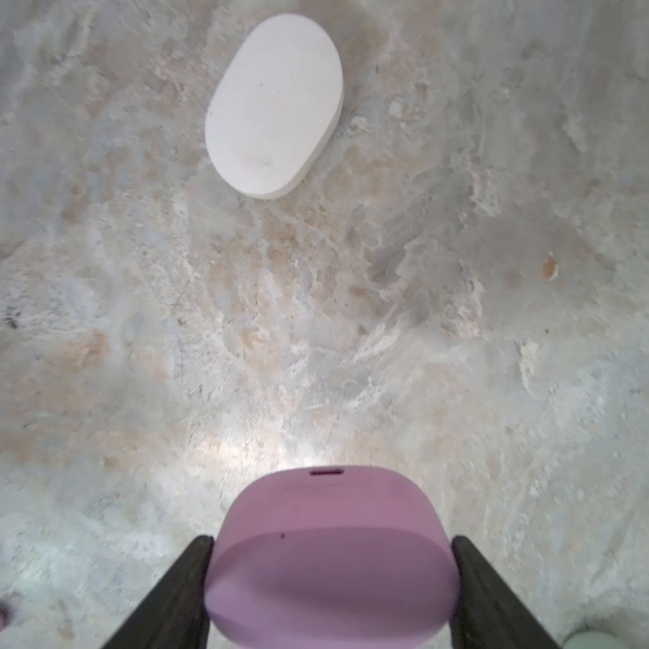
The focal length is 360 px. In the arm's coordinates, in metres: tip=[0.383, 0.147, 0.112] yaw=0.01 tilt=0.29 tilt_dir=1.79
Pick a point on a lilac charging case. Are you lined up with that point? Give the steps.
Lilac charging case: pixel (332, 555)
Where the gripper would land: (328, 552)
Error right in the picture ≈ 0.001 m
Error up in the picture ≈ 0.013 m
Picture right, in the arm's axes = (cos(yaw), sin(yaw)) = (cos(0.01), sin(0.01)) = (1.000, 0.010)
Picture up, in the arm's axes = (-sin(yaw), cos(yaw)) = (-0.010, 1.000)
Move = error right · picture right + error up · picture up = 0.001 · (1.000, 0.010) + 0.013 · (-0.010, 1.000) = (0.001, 0.013) m
New position = tip + move = (0.383, 0.147) + (0.001, 0.013) = (0.384, 0.160) m
Distance to move = √(0.001² + 0.013²) = 0.013 m
Lined up (within 0.02 m)? 0.013 < 0.02, so yes
